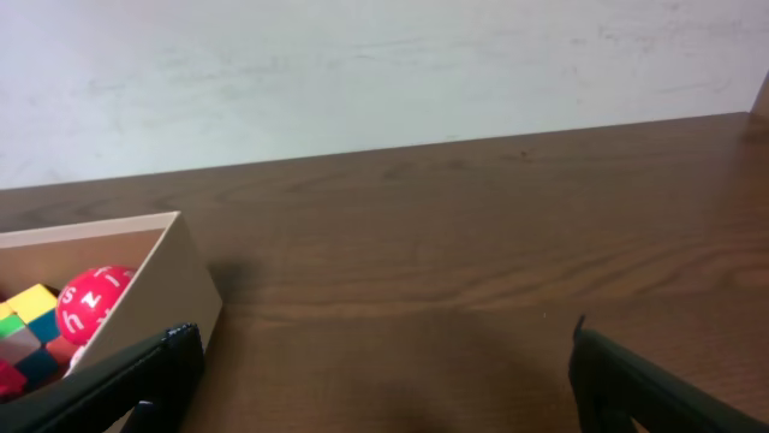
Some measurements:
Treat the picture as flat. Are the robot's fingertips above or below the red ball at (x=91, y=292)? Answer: Below.
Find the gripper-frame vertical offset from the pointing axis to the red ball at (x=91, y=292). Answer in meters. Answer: Down 0.097 meters.
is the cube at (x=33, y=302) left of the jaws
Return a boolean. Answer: True
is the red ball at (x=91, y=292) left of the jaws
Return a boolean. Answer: True
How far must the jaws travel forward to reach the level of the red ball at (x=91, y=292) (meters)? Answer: 0.158 meters.
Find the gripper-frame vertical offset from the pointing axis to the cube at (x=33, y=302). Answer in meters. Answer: Down 0.121 meters.
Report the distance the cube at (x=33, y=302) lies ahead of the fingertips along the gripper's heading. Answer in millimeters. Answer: 178 millimeters.
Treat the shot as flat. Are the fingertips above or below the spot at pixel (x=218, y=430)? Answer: Above.
